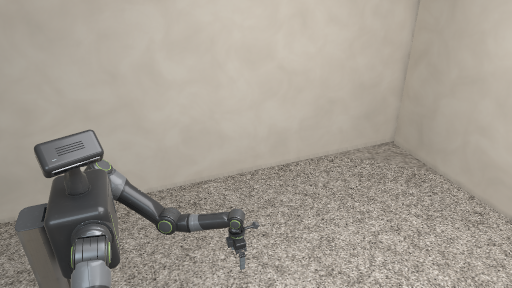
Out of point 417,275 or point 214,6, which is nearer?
point 417,275

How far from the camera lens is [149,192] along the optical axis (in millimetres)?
3710

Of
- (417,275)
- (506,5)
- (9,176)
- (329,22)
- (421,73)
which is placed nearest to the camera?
(417,275)

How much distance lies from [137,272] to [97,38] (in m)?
1.87

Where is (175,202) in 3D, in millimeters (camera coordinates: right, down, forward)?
(-782, 569, 3558)

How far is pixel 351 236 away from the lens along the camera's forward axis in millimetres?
3108

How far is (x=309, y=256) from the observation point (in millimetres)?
2913

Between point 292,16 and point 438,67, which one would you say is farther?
point 438,67

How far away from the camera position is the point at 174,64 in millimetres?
3237

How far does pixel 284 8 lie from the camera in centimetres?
336.5

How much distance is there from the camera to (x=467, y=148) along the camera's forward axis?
356.0cm

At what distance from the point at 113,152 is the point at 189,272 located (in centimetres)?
136.0

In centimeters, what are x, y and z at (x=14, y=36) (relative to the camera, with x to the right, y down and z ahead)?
(-180.1, -80.2, 273.0)

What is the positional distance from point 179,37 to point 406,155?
2882mm

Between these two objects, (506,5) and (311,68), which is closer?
(506,5)

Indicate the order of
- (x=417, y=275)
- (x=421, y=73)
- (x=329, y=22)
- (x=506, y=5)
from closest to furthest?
1. (x=417, y=275)
2. (x=506, y=5)
3. (x=329, y=22)
4. (x=421, y=73)

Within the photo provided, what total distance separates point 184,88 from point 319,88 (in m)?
1.43

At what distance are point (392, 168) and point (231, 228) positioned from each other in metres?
3.03

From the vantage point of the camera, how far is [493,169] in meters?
3.34

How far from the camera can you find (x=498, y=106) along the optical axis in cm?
318.3

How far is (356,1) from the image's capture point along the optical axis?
11.776 ft

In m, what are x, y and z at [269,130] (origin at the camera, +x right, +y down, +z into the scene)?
(0.144, -0.144, 3.897)

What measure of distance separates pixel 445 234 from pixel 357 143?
1572 millimetres
